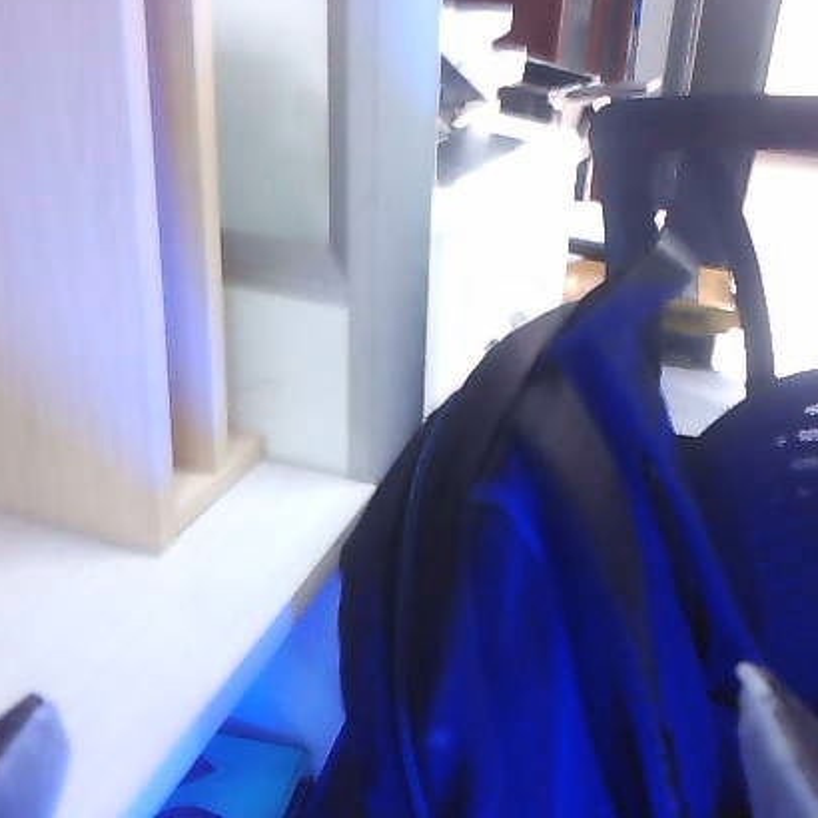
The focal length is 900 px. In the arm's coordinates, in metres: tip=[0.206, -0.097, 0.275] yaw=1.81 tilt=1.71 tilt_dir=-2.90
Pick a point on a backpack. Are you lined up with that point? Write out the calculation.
Backpack: pixel (527, 619)
Spot straight below the gripper: below the picture
Error right in the picture ≈ 0.035 m
Error up in the picture ≈ 0.233 m
Picture right, in the arm's axes = (cos(yaw), sin(yaw)) = (cos(1.81), sin(1.81)) = (-0.237, 0.972)
Picture up, in the arm's axes = (-sin(yaw), cos(yaw)) = (-0.972, -0.237)
Move = error right * picture right + error up * picture up = 0.035 * (-0.237, 0.972) + 0.233 * (-0.972, -0.237) = (-0.235, -0.021) m
New position = tip + move = (0.206, -0.097) + (-0.235, -0.021) = (-0.029, -0.118) m
Distance to move = sqrt((-0.235)^2 + (-0.021)^2) = 0.236 m
Lined up (within 0.02 m)? 0.236 >= 0.02, so no
